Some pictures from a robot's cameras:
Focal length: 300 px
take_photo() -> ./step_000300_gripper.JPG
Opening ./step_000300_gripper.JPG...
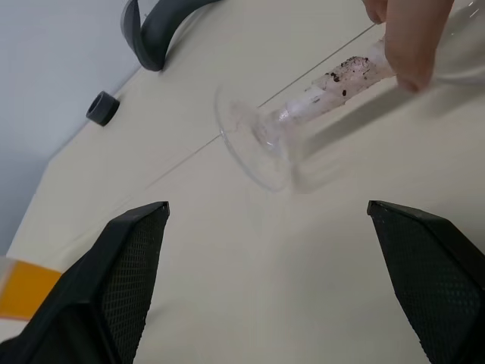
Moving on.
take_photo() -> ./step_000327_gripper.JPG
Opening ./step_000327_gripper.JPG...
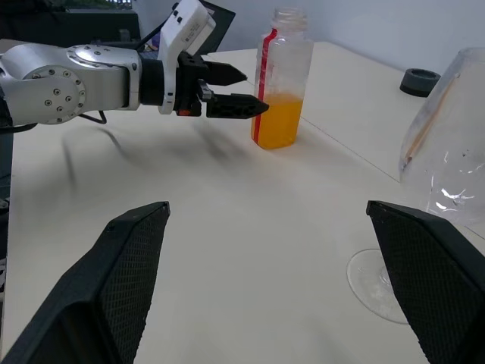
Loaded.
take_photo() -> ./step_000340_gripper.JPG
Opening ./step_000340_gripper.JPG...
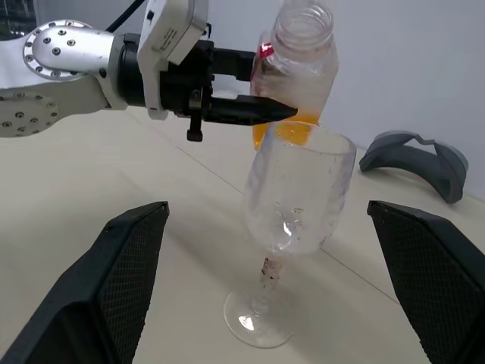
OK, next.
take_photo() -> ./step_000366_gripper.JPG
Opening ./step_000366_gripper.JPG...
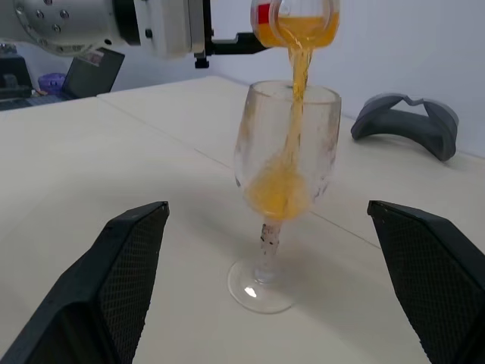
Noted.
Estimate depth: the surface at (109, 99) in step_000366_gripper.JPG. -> 69.0 cm
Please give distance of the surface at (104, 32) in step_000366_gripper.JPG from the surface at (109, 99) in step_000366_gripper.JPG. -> 50.9 cm
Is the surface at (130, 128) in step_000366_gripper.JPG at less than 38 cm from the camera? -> no
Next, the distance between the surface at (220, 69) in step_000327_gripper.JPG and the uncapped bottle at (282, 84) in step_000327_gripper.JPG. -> 7.8 cm
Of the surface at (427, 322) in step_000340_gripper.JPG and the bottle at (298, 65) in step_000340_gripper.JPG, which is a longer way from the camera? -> the bottle at (298, 65) in step_000340_gripper.JPG
